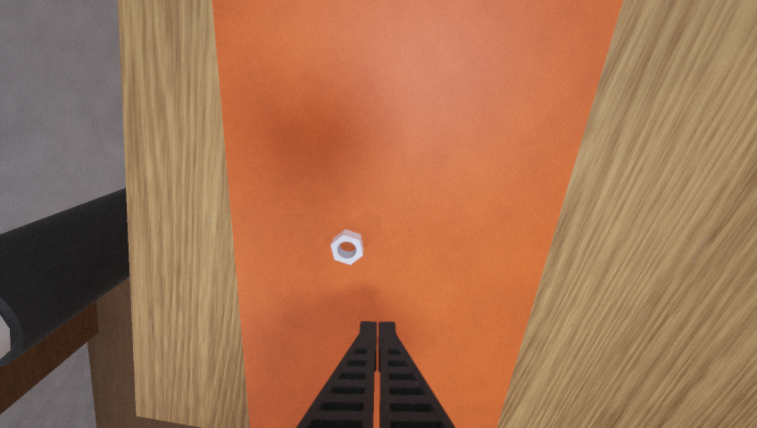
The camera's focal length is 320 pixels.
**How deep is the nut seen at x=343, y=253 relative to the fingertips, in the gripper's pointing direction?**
Approx. 6.0 centimeters.

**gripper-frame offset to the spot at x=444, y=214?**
Right: 4.3 centimeters, then up: 4.2 centimeters, then forward: 6.4 centimeters.

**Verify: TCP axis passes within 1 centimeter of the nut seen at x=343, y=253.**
No.

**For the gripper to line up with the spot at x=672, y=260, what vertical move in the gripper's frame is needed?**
Up: 0.9 centimeters.

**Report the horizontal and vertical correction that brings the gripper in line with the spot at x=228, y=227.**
Left: 10.2 centimeters, then up: 3.1 centimeters.

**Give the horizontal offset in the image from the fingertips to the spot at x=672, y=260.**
Right: 20.3 centimeters.

